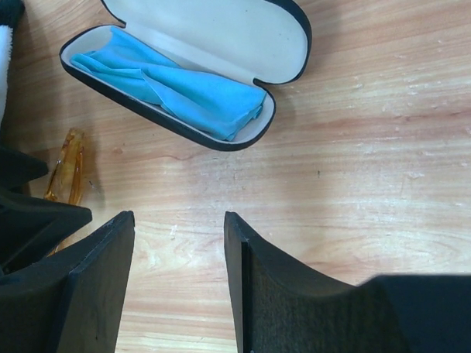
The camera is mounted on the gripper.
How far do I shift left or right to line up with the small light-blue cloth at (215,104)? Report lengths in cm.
2.1 to the right
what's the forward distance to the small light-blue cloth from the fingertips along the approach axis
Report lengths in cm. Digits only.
9.5
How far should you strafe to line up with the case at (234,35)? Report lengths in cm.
3.3 to the right
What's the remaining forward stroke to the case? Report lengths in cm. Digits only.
12.9
